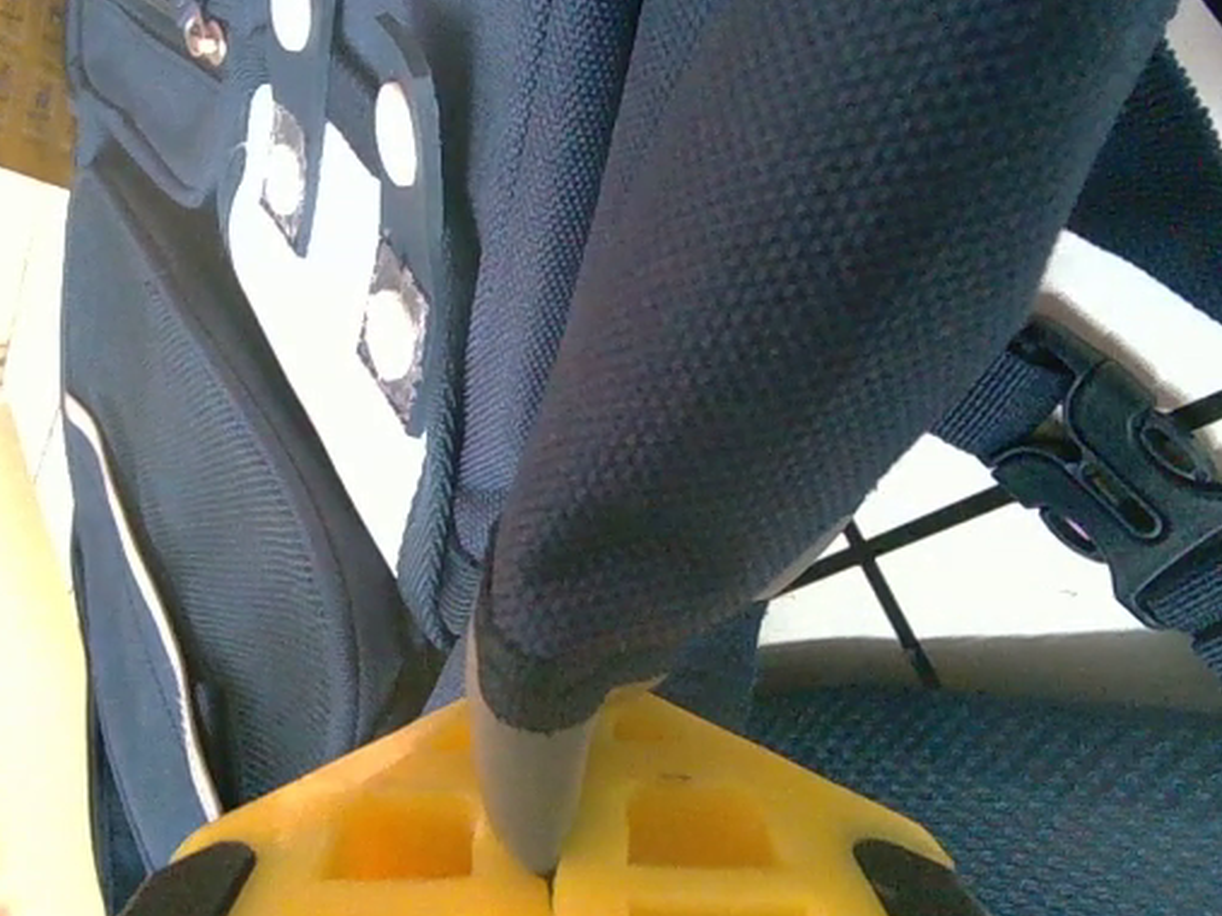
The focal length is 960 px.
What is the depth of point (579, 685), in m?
0.06
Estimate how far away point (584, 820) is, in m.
0.07
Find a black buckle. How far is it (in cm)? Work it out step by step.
Position in the image: (1124, 485)
Edges: (1063, 542), (1173, 420)
Size in pixels = sqrt((1173 - 1063)**2 + (542 - 420)**2) = 164 px
True size ~ 2.4 cm
Distance from the camera = focal length * true size / size in pixels = 960 * 2.4 / 164 = 14.0 cm
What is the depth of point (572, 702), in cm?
6.1
